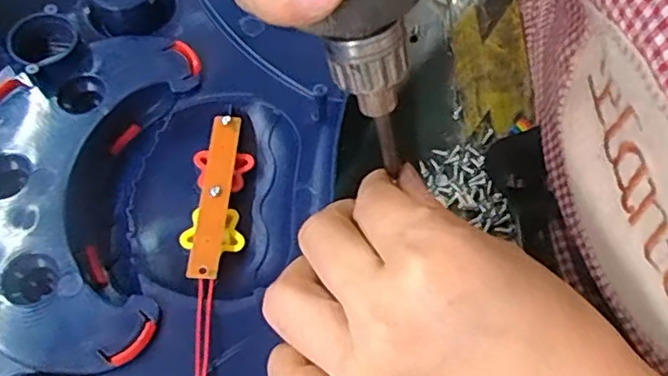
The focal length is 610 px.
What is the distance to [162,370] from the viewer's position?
236 millimetres

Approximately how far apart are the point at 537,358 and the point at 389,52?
0.097m

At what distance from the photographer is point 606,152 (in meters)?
0.219

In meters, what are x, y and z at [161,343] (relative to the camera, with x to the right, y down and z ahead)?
(-0.068, 0.061, 0.241)

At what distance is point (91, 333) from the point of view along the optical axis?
0.239 metres

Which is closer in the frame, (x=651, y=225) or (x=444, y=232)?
(x=444, y=232)

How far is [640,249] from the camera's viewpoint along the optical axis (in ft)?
0.675

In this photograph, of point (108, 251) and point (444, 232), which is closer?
point (444, 232)

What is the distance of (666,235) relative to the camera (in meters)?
0.185

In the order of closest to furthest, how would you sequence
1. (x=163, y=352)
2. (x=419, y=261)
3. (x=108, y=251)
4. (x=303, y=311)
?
(x=419, y=261) < (x=303, y=311) < (x=163, y=352) < (x=108, y=251)

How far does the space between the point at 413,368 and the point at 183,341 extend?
4.31 inches

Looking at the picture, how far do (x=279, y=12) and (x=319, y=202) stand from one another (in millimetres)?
121

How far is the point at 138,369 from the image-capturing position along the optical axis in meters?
0.236

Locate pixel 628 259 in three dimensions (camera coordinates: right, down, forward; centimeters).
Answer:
(10.4, 2.5, 21.6)

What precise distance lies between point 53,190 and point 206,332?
0.302 ft

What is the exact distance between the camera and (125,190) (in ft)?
0.936

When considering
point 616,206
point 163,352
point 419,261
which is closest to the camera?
point 419,261

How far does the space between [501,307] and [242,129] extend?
162mm

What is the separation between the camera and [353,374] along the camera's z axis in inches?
7.00

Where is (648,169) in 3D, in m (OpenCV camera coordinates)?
(0.098, -0.006, 0.191)

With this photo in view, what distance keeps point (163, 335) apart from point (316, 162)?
97mm

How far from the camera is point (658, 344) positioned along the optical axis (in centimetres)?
21.3
